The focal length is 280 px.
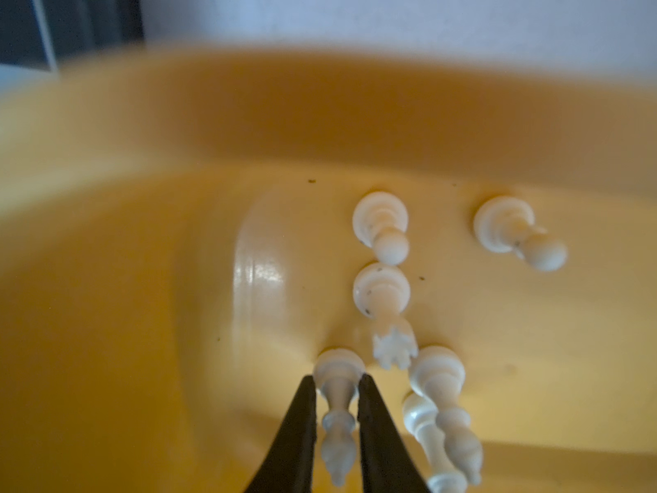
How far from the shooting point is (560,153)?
0.075 m

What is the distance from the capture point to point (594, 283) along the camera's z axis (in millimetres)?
88

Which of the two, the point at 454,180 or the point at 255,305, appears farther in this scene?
the point at 255,305

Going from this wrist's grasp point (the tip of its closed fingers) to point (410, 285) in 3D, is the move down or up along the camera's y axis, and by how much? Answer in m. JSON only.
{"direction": "up", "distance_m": 0.034}

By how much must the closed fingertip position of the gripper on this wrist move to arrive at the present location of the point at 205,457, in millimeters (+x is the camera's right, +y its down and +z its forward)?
(-46, 27, 10)

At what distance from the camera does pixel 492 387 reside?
0.357ft

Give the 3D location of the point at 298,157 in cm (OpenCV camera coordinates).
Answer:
(-0.8, -2.3, 7.6)

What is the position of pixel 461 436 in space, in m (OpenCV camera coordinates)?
(0.038, 0.050, 0.079)

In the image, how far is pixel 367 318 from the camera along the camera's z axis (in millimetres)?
97

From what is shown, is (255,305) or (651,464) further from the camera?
(651,464)

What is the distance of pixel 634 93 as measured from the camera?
6.9cm

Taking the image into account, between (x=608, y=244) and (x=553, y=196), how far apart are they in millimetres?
25

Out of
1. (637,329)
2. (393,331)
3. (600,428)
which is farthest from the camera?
(600,428)

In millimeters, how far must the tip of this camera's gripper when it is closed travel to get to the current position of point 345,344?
15

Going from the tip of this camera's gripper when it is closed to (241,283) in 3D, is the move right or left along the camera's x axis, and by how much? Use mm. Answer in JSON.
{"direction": "left", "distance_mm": 30}

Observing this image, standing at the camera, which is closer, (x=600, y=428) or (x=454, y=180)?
(x=454, y=180)

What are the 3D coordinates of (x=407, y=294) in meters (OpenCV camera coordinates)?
(0.025, 0.014, 0.086)

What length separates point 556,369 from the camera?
10.4 centimetres

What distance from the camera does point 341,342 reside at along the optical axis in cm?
10.2

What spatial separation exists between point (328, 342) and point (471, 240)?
0.059 m

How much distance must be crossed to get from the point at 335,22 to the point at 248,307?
8.3 cm

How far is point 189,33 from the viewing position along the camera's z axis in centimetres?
6.7

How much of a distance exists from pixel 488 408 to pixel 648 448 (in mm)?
77

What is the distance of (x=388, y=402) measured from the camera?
0.115 metres

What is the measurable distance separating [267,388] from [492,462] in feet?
0.354

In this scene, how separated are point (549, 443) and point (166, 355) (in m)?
0.157

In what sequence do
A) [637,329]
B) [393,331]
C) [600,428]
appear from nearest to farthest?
[393,331] < [637,329] < [600,428]
